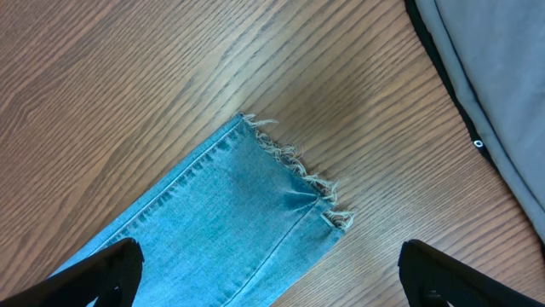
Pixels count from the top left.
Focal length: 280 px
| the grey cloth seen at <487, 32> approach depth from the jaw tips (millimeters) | 180 |
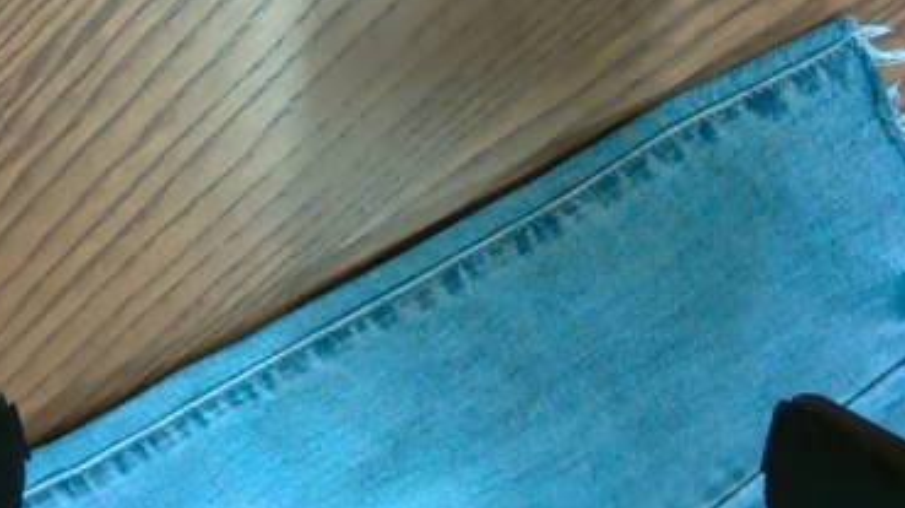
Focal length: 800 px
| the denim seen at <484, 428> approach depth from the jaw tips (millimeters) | 156 |
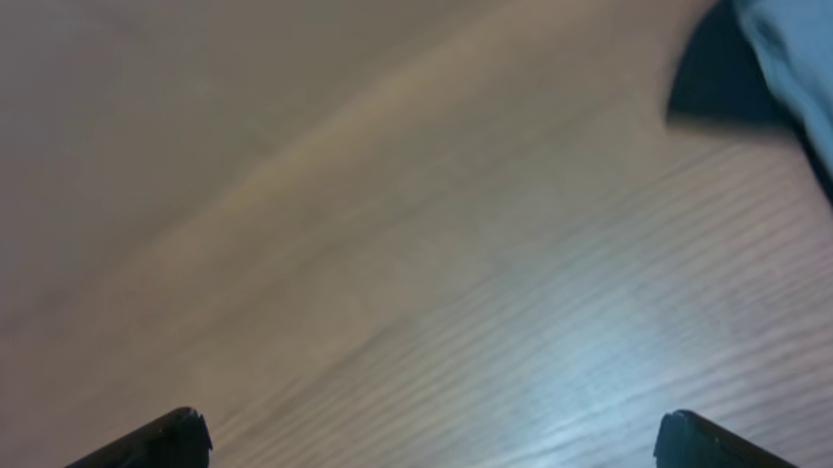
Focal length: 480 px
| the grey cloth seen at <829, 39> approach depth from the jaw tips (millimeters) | 233 |
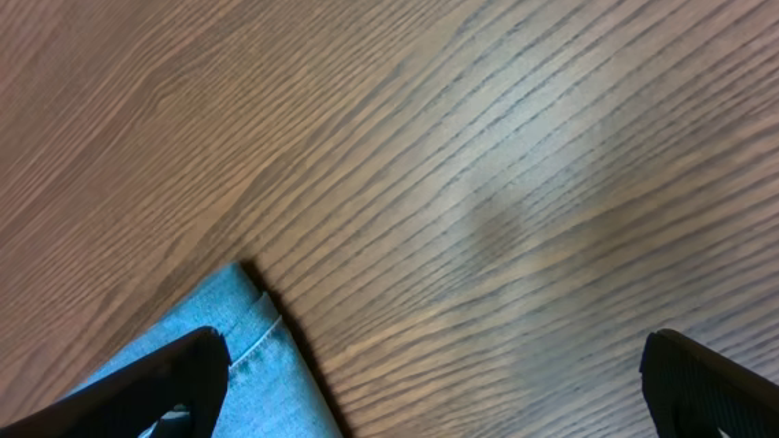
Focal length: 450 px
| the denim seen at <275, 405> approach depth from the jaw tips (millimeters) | 118 |
